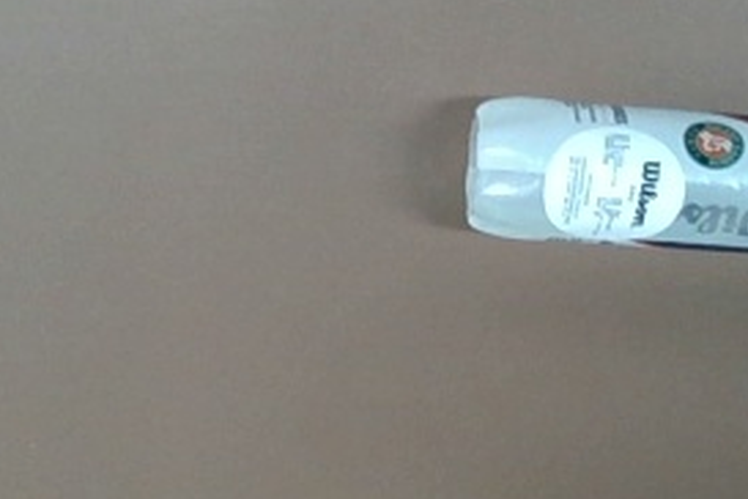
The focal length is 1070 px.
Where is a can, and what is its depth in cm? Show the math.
Pixel: (584, 171)
Opposite edges: (685, 249), (693, 112)
Size in the image = √((693 - 685)² + (249 - 112)²) = 137 px
True size ≈ 7.0 cm
Distance = focal length × true size / size in the image = 1070 × 7.0 / 137 = 54.7 cm
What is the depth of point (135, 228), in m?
0.630
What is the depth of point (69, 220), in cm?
63.1
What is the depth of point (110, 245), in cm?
63.3
